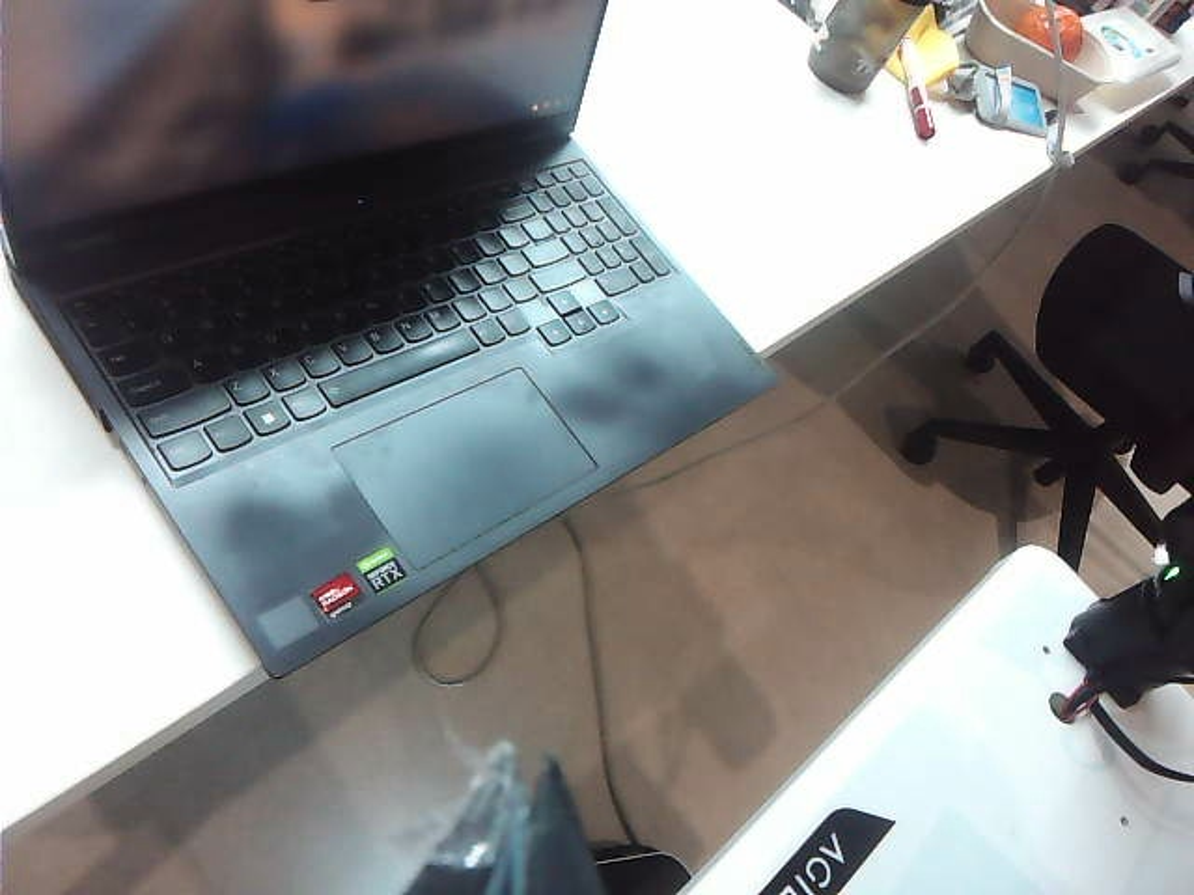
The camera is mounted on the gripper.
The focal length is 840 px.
Q1. Using screen coordinates where y increases downward, is the dy needed to move a cursor from the touchpad to the laptop positive or negative?
A1. Negative.

Q2. Which side of the frame should the arm head for if it wants to touch the laptop: left or right?
A2. Left.

